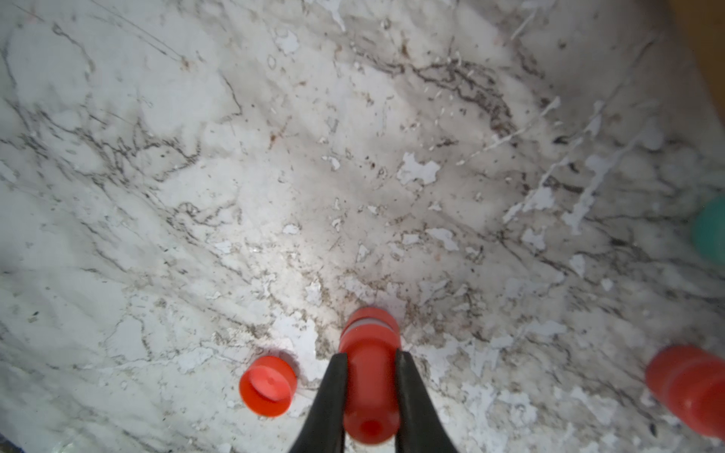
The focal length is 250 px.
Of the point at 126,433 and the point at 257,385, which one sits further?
the point at 126,433

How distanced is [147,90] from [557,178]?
16.8 centimetres

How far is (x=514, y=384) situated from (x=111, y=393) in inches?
8.39

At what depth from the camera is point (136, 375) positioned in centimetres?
13.8

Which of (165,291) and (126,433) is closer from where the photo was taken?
(165,291)

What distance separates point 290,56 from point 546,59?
0.304 ft

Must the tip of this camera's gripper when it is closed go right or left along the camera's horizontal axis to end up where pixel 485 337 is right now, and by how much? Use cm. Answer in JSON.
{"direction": "right", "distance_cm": 5.2}

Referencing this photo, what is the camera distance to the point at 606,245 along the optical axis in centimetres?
9.8

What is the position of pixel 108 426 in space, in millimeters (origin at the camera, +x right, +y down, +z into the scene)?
(-149, 110, 148)

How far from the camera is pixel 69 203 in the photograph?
12.1 cm

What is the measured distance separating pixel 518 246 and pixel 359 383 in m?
0.077

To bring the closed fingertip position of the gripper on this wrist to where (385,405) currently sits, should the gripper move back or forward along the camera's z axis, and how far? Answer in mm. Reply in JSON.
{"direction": "back", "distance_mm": 22}

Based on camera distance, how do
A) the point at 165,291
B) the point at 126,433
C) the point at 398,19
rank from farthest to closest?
the point at 126,433
the point at 165,291
the point at 398,19

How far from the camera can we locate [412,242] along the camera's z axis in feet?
0.349

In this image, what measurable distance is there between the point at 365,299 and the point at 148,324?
0.114 m

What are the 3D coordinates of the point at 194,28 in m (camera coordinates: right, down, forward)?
(-0.067, -0.072, 0.099)

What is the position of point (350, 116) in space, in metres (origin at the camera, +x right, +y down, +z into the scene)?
(-0.005, -0.040, 0.099)

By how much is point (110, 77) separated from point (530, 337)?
206mm

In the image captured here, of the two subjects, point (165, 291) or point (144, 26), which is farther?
point (165, 291)

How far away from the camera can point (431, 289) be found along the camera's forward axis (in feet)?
0.359

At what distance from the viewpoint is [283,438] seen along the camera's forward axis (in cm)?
13.5

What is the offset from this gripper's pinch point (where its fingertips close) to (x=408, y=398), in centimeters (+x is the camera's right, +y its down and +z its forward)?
(1.2, -0.5, -2.4)

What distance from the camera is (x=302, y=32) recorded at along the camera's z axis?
0.313ft

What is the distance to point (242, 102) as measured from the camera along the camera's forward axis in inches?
4.05

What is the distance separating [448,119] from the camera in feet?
0.314

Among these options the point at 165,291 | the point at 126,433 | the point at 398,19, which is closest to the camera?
the point at 398,19

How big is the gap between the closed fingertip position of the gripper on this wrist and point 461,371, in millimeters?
50
